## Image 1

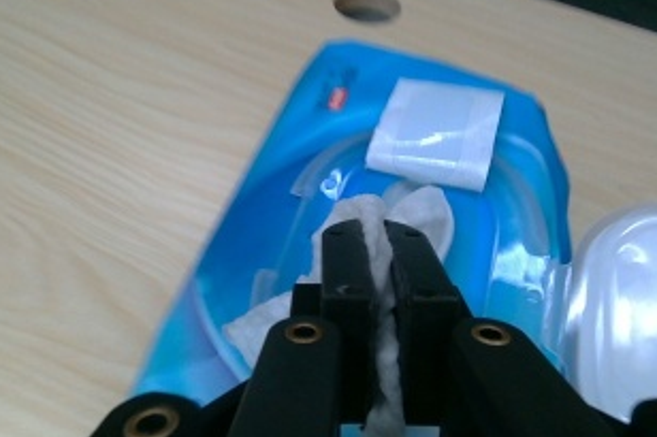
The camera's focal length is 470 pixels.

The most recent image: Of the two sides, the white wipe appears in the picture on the right.
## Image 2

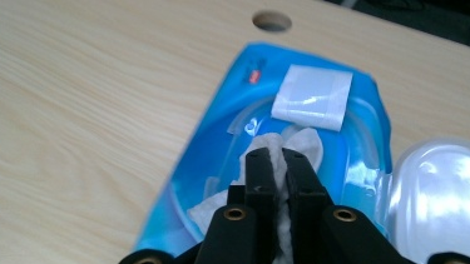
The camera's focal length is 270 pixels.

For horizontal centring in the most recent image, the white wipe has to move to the left.
